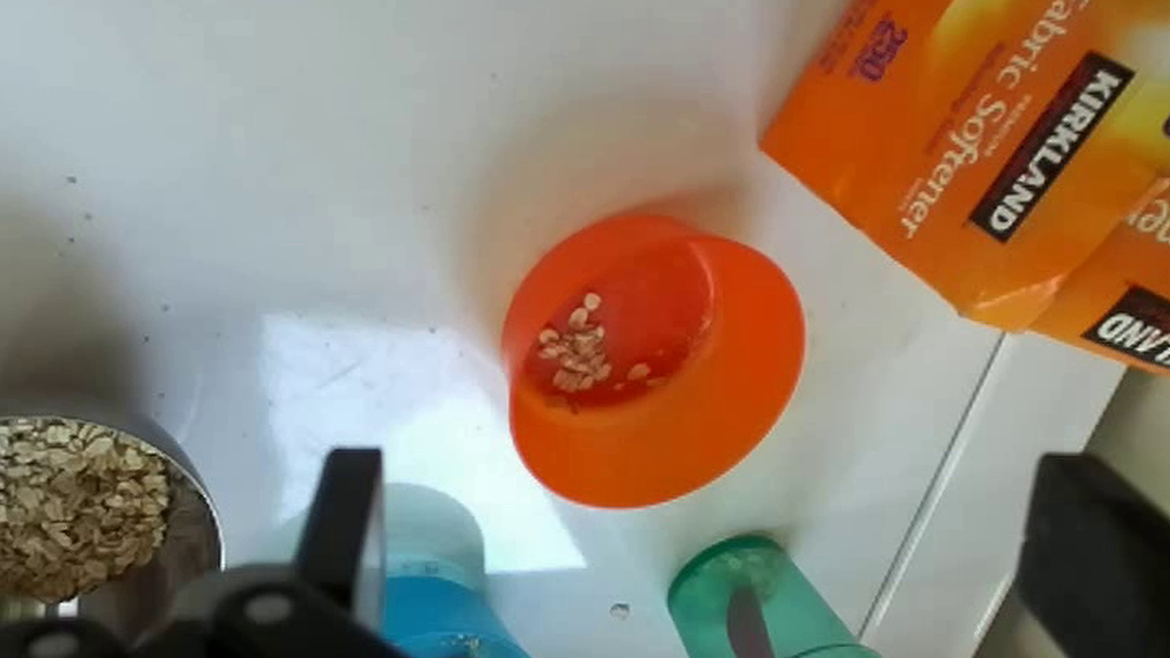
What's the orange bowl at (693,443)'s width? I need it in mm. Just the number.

113

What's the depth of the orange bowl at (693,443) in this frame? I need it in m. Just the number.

0.476

